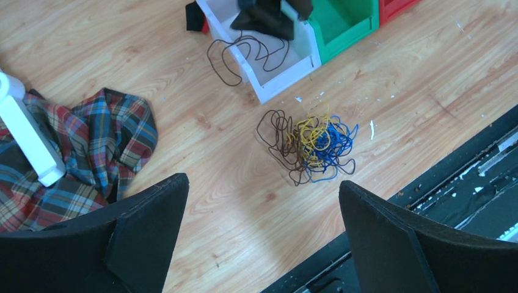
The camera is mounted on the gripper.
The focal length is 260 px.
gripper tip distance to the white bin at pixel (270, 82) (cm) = 29.1
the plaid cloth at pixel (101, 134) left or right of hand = left
